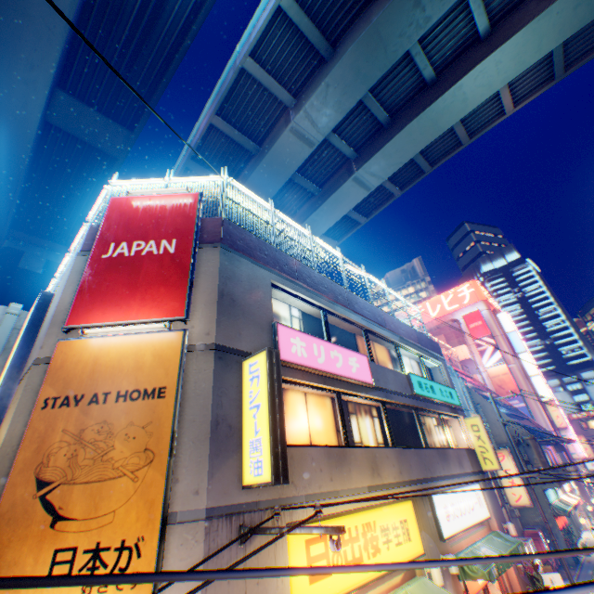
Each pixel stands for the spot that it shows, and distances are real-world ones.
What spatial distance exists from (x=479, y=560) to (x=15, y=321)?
12.2 metres

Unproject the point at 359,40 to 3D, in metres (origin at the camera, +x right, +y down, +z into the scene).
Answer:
(2.91, -11.91, 13.78)

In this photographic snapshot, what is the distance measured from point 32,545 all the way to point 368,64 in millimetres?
19769

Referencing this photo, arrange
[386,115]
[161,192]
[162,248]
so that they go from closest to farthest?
[162,248] < [161,192] < [386,115]

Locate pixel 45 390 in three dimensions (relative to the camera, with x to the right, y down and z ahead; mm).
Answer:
(-4902, 1814, 5777)

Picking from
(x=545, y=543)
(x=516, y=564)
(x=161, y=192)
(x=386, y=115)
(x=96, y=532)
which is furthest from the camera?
(x=545, y=543)

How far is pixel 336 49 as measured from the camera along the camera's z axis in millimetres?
15109

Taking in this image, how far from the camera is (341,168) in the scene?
21062 millimetres

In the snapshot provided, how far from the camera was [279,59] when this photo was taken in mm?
15578

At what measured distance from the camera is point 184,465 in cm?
530

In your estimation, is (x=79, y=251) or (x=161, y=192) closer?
(x=79, y=251)

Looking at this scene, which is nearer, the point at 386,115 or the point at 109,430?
the point at 109,430

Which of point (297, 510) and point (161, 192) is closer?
point (297, 510)

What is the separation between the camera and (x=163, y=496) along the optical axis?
4.88 metres

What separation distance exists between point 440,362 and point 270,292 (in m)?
13.5

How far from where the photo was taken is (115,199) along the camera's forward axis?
28.8 ft

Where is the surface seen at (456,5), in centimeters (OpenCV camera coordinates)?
(767, -1406, 1430)

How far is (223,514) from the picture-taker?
5113 mm

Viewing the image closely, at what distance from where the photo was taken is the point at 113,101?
1750 centimetres

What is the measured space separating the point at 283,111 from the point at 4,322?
16.6m

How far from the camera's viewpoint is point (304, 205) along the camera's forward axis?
23.5 metres

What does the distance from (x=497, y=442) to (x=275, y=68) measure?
31.0 metres

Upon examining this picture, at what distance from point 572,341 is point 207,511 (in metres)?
106
